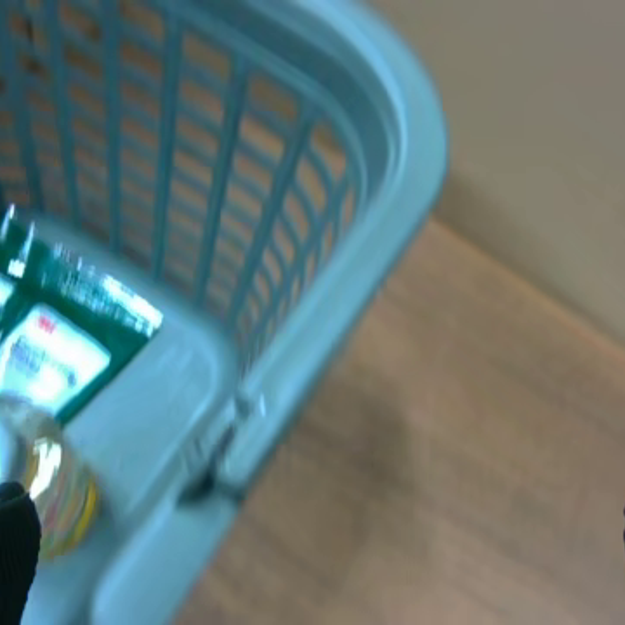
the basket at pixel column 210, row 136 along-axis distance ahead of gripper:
213 millimeters.
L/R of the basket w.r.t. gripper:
Left.
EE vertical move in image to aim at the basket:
Up.
